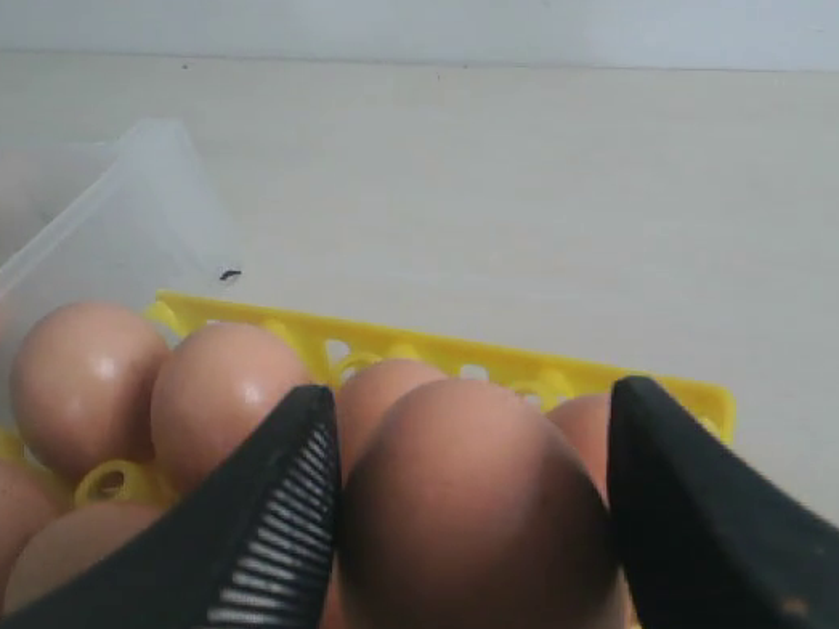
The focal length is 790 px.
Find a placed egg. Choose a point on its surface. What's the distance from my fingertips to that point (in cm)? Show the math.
Where the fingertips would meet: pixel (471, 443), depth ≈ 12.0 cm
Placed egg: pixel (90, 357), depth ≈ 20.7 cm
Ahead = object depth - fingertip depth = 20.7 - 12.0 = 8.7 cm
Right of the fingertips ≈ -9.8 cm
Down from the fingertips ≈ 0.2 cm
Straight-line distance = √(ahead² + right² + down²) = √(8.7² + (-9.8)² + 0.2²) = 13.1 cm
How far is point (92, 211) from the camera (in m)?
0.265
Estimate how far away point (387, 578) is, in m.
0.100
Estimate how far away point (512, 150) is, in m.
0.370
